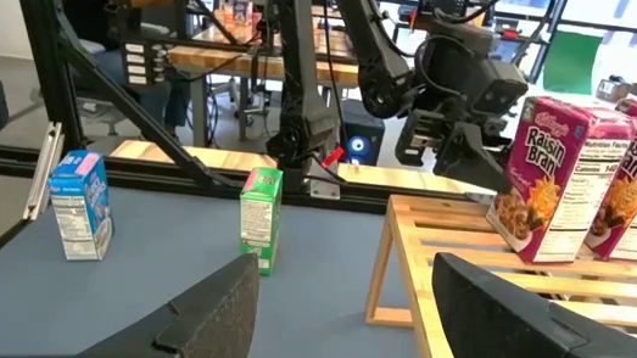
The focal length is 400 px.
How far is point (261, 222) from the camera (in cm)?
46.8
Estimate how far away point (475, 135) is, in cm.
36.7
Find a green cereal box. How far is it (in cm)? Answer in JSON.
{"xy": [262, 191], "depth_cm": 45.7}
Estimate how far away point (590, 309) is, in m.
0.273
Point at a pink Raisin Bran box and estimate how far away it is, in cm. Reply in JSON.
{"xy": [573, 138], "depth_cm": 26.8}
